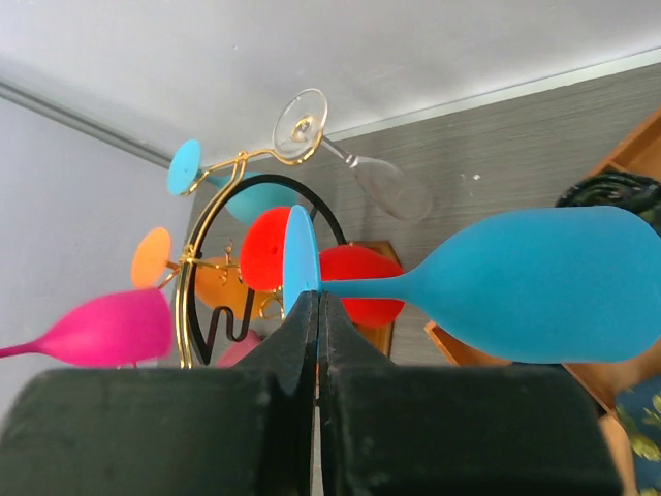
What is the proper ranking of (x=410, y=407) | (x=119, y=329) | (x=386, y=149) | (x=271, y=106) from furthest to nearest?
(x=271, y=106) > (x=386, y=149) > (x=119, y=329) > (x=410, y=407)

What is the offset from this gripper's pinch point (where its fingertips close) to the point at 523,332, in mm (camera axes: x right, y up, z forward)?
(89, -17, 28)

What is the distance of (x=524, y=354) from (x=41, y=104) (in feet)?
3.154

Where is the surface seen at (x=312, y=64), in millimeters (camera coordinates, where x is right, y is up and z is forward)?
(-18, 269, 577)

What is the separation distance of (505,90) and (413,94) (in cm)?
12.8

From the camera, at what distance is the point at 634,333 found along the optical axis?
0.170m

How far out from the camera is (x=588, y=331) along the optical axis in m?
0.172

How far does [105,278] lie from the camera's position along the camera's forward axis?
2.963ft

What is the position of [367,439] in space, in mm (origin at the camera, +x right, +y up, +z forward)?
(3, -15, 32)

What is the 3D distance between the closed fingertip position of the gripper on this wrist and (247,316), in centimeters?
30.1

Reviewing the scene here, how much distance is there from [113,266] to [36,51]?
44.5 cm

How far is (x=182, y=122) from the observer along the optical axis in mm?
815

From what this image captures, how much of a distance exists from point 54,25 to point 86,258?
46.8 cm

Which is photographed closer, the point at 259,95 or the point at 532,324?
the point at 532,324

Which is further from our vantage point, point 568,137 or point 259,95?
point 259,95

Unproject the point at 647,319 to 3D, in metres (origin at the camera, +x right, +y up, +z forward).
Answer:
(0.136, -0.028, 0.169)

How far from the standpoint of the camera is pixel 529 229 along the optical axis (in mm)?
187

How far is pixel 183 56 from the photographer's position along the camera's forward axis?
60.5 centimetres

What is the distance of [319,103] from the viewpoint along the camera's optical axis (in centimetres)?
37.0

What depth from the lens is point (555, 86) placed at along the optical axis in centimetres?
50.1

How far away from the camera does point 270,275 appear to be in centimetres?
33.5

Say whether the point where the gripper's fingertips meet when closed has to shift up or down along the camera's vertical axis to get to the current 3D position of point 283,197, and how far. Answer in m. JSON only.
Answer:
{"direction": "up", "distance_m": 0.085}

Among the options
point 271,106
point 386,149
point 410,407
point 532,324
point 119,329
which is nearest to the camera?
point 410,407

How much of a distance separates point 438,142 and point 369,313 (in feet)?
1.005

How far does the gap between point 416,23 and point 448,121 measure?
0.156 metres

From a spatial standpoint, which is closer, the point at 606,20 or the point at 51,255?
the point at 606,20

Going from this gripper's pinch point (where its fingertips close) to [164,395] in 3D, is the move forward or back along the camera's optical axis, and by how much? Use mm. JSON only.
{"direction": "back", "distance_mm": 116}
